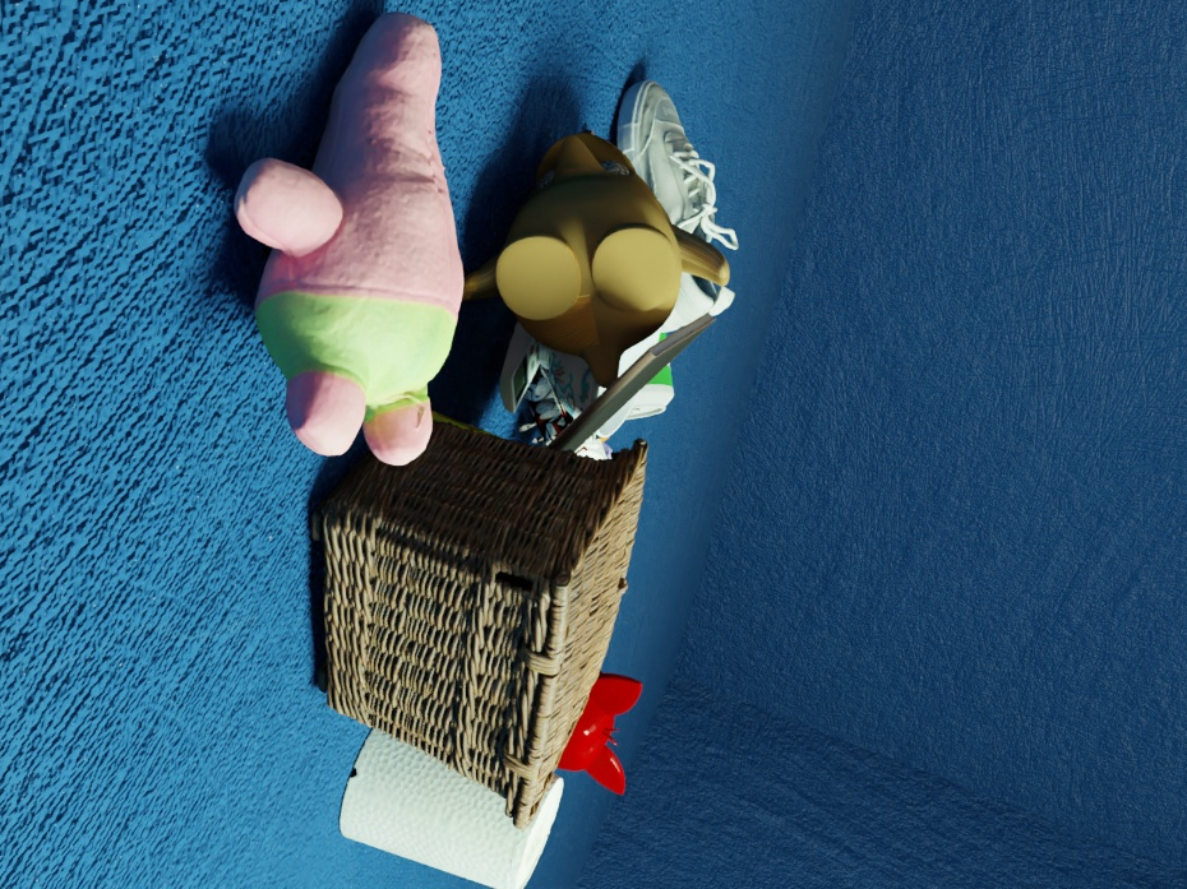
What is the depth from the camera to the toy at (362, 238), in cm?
60.4
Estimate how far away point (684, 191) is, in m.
1.050
